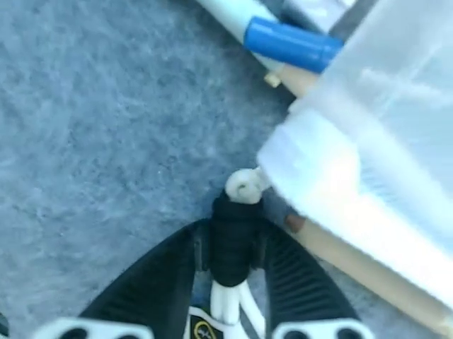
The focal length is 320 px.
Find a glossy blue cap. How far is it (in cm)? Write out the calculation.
Location: (310, 51)
Edges: (246, 30), (333, 57)
Span in pixels = sqrt((333 - 246)^2 + (57 - 30)^2) = 91 px
True span: about 2.4 cm
Distance from the camera = focal length * true span / span in pixels = 320 * 2.4 / 91 = 8.4 cm
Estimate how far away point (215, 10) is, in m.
0.092
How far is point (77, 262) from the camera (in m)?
0.125
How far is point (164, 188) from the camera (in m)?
0.115
